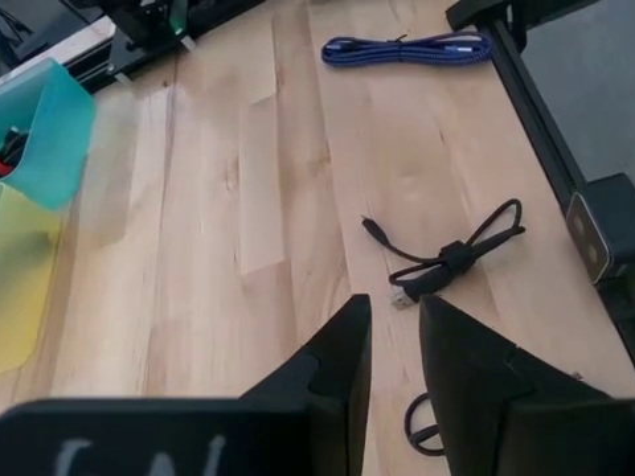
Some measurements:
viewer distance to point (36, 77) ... 57.6cm
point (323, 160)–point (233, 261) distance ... 11.5cm
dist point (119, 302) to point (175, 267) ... 6.5cm
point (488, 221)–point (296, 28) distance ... 32.2cm
